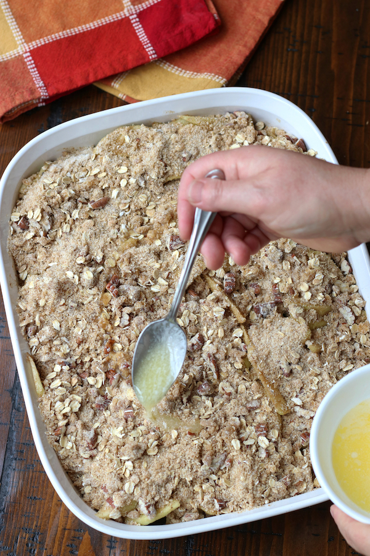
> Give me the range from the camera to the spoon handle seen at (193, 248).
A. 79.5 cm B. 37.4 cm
B.
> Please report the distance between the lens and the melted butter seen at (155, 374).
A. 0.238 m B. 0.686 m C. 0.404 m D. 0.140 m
C.
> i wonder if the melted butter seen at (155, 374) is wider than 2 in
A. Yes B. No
B.
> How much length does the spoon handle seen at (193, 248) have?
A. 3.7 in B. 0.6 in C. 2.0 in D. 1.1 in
A.
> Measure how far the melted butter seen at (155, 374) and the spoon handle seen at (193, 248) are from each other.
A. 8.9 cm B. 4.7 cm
A.
